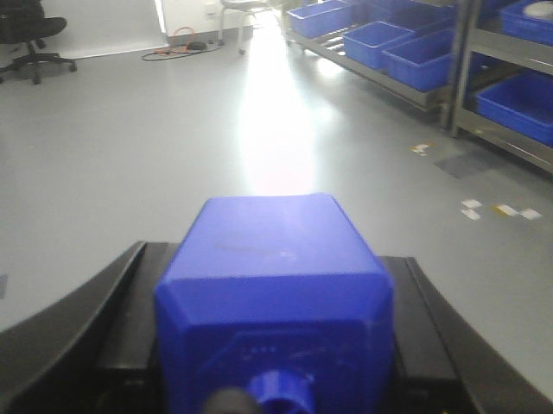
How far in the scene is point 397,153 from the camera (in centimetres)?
221.0

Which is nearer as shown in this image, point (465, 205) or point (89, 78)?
point (465, 205)

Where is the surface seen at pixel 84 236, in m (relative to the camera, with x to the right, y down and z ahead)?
(-0.743, 0.201, 1.752)

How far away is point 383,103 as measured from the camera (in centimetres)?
276.6

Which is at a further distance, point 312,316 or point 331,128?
point 331,128

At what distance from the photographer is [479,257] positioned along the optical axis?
1.531m

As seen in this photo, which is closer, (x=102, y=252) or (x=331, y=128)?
(x=102, y=252)

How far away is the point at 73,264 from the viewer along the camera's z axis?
1.613 m

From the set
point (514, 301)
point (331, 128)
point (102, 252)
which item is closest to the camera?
point (514, 301)

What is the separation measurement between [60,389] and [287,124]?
2553 mm

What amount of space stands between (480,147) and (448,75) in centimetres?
42.6

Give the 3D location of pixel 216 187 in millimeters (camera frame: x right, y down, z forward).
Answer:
(-238, 0, 2020)

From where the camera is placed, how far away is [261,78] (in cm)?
334.3

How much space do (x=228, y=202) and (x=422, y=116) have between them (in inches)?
104.79

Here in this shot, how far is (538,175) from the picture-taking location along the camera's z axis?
6.412ft

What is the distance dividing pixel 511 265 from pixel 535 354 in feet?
1.208

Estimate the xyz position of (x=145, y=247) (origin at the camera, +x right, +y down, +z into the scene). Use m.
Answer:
(-0.030, 0.015, 0.108)

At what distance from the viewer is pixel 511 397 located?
0.064 meters

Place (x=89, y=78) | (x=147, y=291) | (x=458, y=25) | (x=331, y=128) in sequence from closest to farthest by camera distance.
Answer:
(x=147, y=291) → (x=458, y=25) → (x=331, y=128) → (x=89, y=78)

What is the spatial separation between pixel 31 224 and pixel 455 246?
172.3 cm

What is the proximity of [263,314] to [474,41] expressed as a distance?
231.1 centimetres

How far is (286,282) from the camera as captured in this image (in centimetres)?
7.6

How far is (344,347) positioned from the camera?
0.234 feet
